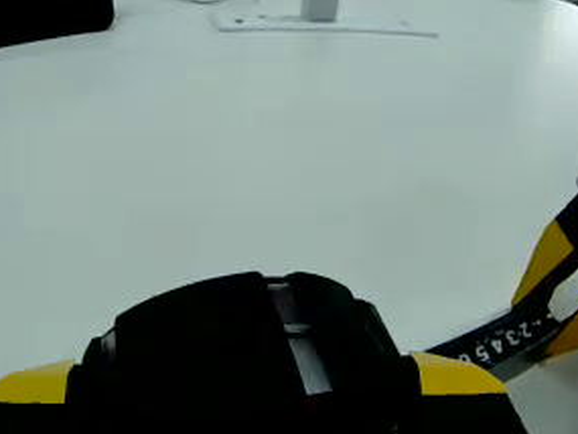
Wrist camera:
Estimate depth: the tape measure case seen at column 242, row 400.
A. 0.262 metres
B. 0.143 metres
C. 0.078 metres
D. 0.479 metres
C.
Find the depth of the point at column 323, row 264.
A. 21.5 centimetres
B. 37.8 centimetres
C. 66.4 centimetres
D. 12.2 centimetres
A.
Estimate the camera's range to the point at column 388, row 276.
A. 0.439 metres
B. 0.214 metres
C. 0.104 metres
B.
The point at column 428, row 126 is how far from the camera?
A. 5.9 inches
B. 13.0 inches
B.
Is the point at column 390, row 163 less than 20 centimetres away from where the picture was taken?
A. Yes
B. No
B.
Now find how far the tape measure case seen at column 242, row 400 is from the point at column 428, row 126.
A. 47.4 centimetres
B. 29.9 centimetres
B.
